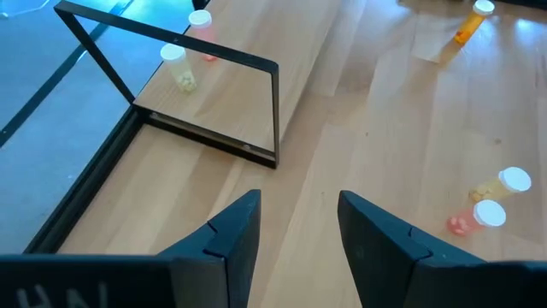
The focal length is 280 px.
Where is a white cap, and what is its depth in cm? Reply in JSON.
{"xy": [489, 212], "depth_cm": 28.0}
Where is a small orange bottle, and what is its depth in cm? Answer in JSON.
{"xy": [475, 15], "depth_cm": 42.0}
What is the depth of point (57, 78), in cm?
146.5
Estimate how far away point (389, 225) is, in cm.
7.5
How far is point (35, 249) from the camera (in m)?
0.301
